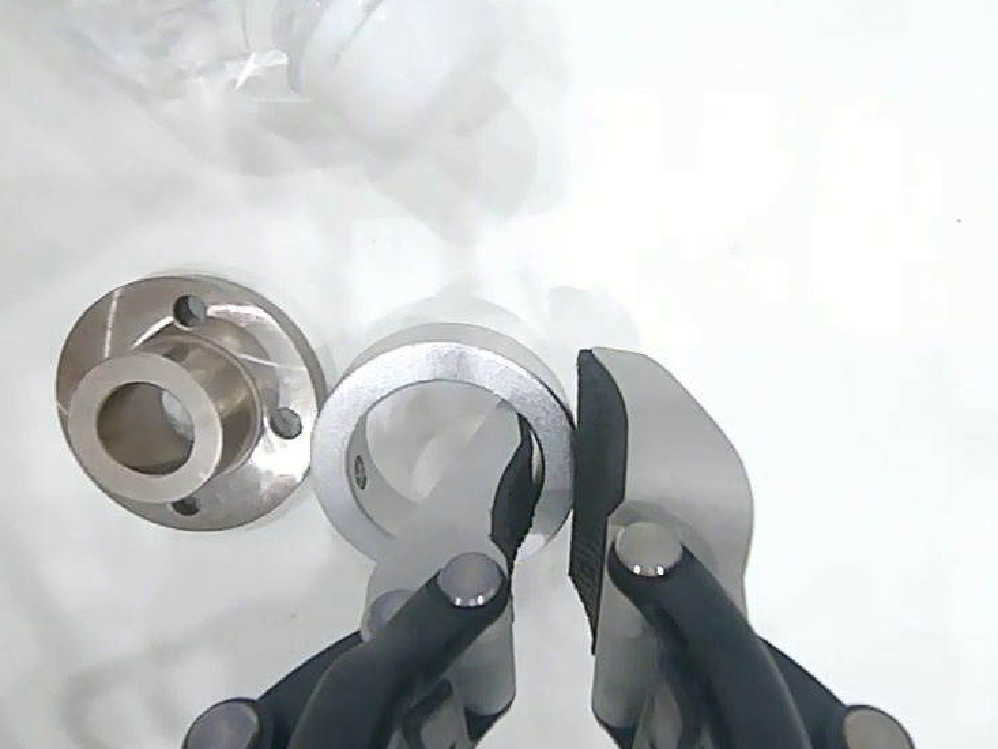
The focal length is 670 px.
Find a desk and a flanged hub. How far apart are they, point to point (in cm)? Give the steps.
Desk: pixel (813, 127), depth: about 14.6 cm
Flanged hub: pixel (263, 383), depth: about 14.6 cm
Difference across the image: about 13.4 cm
Depth difference = 14.6 - 14.6 = 0.0 cm
Distance = sqrt(difference across the image^2 + depth difference^2) = sqrt(13.4^2 + 0.0^2) = 13.4 cm
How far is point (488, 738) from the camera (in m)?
0.177
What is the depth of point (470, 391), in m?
0.155
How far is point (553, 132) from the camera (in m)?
0.143
